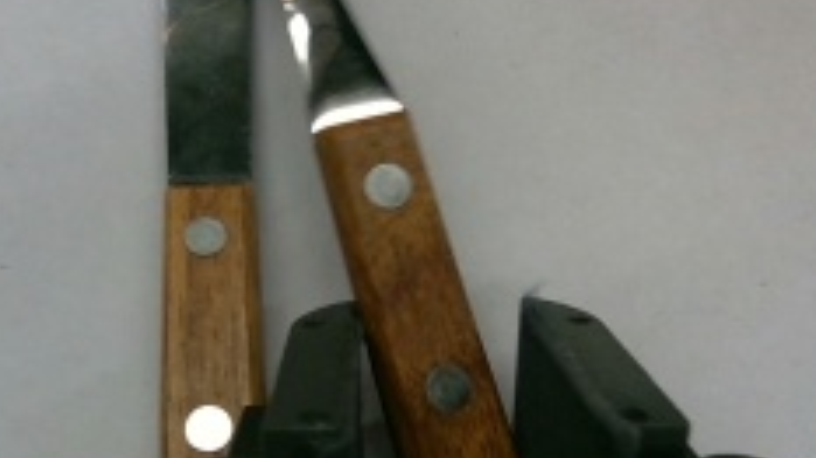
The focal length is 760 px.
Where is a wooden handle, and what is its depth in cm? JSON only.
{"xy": [443, 403], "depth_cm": 9.5}
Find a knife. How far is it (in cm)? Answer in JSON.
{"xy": [211, 242], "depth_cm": 10.8}
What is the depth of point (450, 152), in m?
0.123
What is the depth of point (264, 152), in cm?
12.3
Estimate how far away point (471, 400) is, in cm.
9.5
